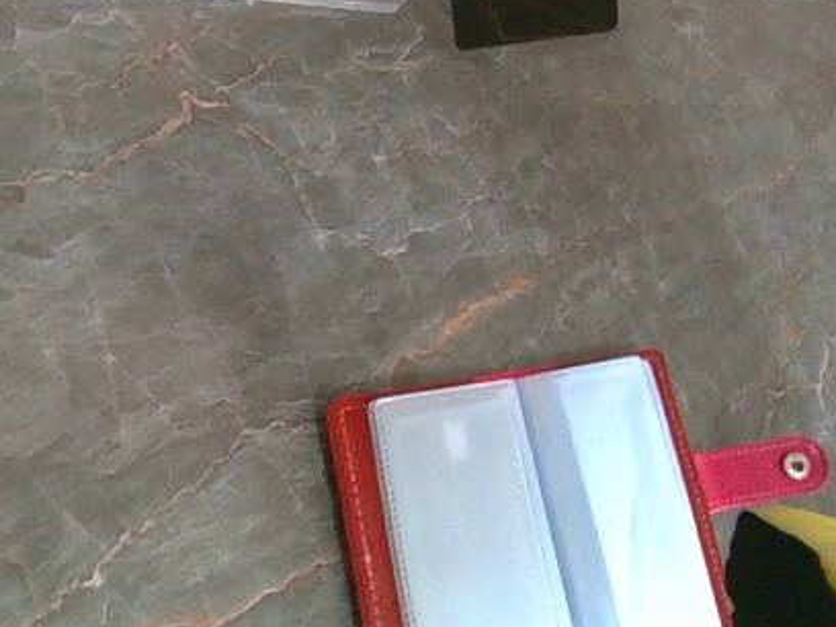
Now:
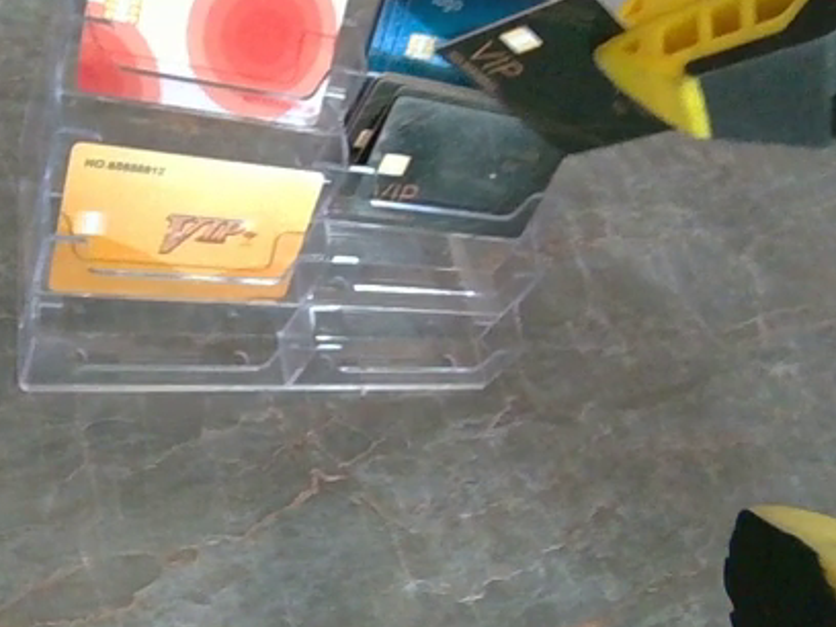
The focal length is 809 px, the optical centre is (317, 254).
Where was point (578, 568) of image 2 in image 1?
[507, 221]
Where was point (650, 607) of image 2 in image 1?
[580, 262]
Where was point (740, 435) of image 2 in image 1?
[656, 92]
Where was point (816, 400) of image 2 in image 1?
[721, 64]
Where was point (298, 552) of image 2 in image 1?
[171, 194]
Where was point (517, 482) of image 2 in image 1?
[435, 124]
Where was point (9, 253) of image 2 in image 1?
out of view
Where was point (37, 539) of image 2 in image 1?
out of view
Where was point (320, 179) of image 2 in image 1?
out of view
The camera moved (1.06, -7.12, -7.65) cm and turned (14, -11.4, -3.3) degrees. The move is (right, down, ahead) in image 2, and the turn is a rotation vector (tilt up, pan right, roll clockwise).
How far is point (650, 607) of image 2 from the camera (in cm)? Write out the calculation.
Same point in image 1: (580, 262)
Lens distortion: small
Without the rotation = (580, 262) rotated by (-14, 11.4, 3.3) degrees = (781, 498)
Shift in x = 781 - 650 = 131 px
Pixels from centre = 781 - 317 = 464 px
Depth = (focal length * move right - pixels from centre * move ahead) / shift = (809 * 1.06 - 464 * (-7.65)) / 131 = (857.54 - (-3549.6)) / 131 = 4407.14 / 131 = 33.6 cm
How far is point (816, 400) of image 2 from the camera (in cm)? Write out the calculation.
Same point in image 1: (721, 64)
Lens distortion: small
Without the rotation = (721, 64) rotated by (-14, 11.4, 3.3) degrees = (940, 285)
Shift in x = 940 - 816 = 124 px
Pixels from centre = 940 - 317 = 623 px
Depth = (focal length * move right - pixels from centre * move ahead) / shift = (809 * 1.06 - 623 * (-7.65)) / 124 = (857.54 - (-4765.95)) / 124 = 5623.49 / 124 = 45.4 cm
